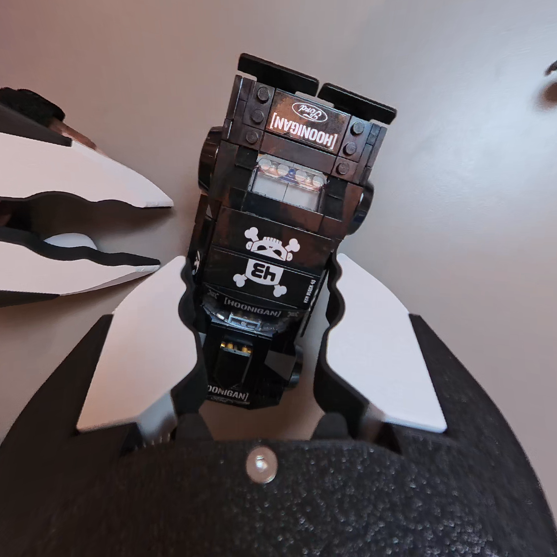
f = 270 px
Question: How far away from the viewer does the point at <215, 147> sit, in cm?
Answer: 11.2 cm

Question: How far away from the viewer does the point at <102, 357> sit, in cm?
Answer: 7.2 cm

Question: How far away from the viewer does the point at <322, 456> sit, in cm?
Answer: 5.2 cm

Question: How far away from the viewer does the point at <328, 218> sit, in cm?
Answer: 11.0 cm

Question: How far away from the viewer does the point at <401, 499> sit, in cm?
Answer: 4.7 cm

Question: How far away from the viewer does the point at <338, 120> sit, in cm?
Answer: 10.7 cm

